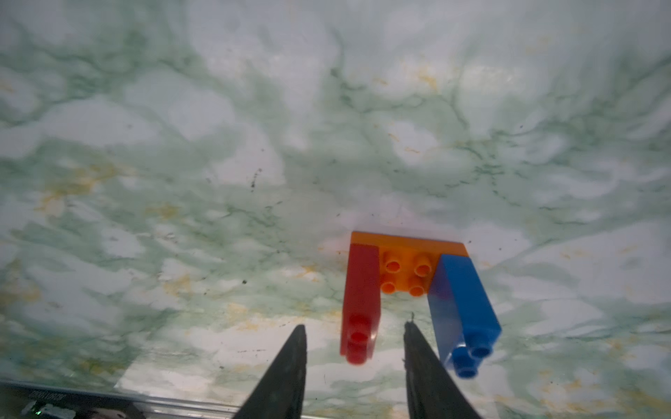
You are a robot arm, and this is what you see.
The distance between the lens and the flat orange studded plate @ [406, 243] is 125 millimetres.
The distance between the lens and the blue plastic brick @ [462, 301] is 100 millimetres.
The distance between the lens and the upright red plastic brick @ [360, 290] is 102 millimetres.
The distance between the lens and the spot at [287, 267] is 148 millimetres.
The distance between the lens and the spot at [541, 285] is 142 millimetres.
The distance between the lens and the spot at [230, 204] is 126 millimetres.
